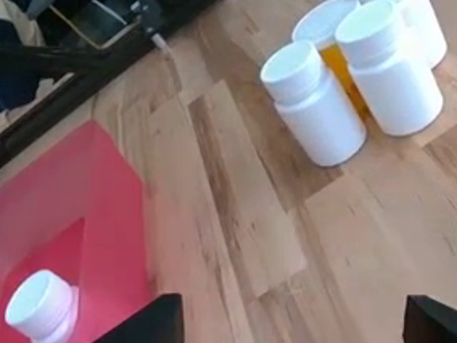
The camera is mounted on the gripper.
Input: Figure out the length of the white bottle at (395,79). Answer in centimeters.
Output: 8
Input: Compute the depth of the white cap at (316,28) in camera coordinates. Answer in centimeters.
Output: 32
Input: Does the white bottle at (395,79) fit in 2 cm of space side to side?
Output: No
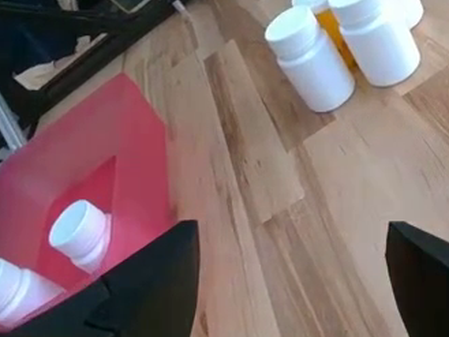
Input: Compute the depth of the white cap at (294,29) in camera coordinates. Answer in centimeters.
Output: 29
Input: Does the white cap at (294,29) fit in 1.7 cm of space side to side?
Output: No
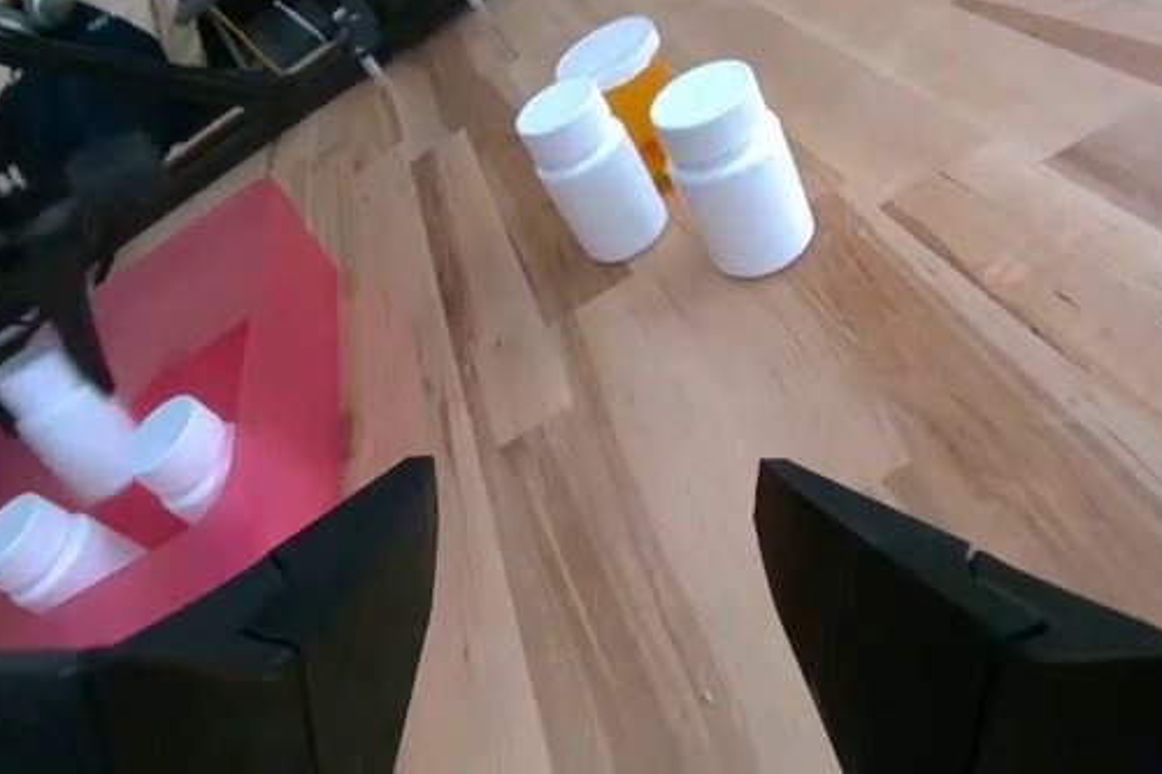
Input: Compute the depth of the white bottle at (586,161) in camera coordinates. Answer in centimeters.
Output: 30
